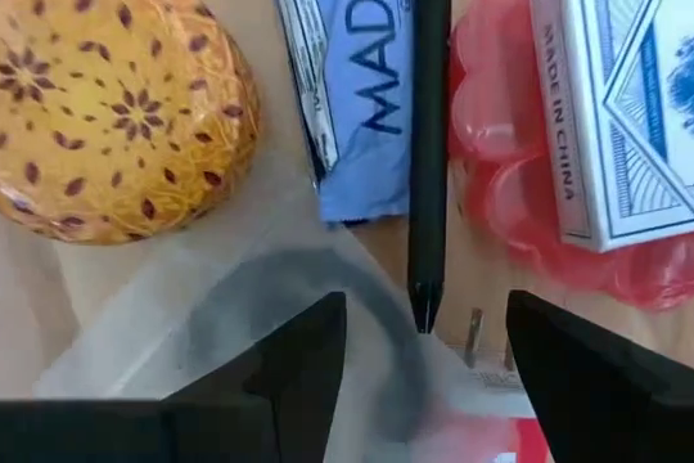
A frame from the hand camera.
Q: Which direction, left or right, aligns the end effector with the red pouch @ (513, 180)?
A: Confirmed: right.
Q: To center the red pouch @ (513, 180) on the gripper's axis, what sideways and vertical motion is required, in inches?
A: Move 0.9 inches right and 1.2 inches up.
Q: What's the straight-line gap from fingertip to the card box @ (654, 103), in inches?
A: Looks like 2.8 inches.
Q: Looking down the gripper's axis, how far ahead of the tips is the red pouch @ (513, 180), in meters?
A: 0.014 meters in the pointing direction.
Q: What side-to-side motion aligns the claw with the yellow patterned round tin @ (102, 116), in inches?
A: Looks like 2.7 inches left.
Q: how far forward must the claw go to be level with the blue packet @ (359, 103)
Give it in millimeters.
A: Roughly 24 millimeters.
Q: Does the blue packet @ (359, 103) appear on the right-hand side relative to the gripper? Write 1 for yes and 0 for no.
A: 0
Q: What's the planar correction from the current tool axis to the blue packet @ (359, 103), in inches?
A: Move 0.7 inches left and 2.0 inches up.
